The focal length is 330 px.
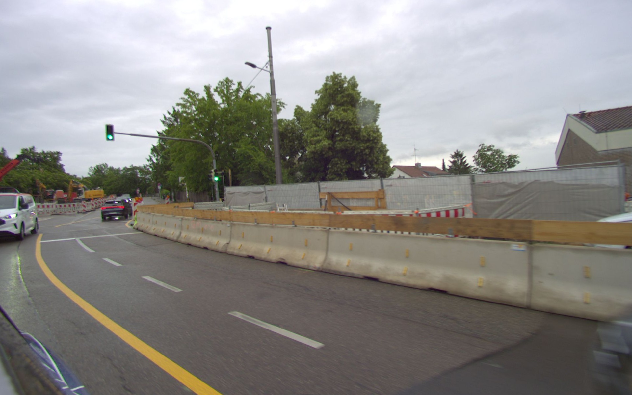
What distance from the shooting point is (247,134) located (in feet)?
102

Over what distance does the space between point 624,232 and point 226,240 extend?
8043 millimetres

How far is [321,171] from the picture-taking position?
19.1 m

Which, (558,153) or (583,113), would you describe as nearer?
(583,113)

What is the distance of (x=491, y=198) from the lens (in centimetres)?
980

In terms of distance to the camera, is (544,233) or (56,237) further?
(56,237)

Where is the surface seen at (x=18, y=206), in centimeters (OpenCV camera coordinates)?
(-1260, 44, 1412)

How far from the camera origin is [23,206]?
14.4m

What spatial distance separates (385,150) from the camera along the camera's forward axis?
17.5 meters

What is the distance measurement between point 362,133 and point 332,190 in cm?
322

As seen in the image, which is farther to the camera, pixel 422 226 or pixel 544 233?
pixel 422 226

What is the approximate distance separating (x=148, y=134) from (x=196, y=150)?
21.8 ft

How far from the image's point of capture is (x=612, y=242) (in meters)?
3.90

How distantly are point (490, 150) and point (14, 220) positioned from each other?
38.6 meters

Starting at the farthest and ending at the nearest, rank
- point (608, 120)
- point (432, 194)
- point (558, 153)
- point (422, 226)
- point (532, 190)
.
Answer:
point (558, 153) → point (608, 120) → point (432, 194) → point (532, 190) → point (422, 226)

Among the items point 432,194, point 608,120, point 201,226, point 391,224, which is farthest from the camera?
point 608,120

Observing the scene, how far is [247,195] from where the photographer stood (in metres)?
18.4

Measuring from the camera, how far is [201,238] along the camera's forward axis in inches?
401

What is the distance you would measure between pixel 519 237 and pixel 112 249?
10.2 meters

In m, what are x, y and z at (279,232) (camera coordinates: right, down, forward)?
(-0.74, 0.82, 7.69)

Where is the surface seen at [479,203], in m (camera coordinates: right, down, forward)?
(5.20, 0.21, 10.12)

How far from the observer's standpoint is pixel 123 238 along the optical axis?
12.5m

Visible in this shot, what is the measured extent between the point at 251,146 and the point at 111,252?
17.0 meters
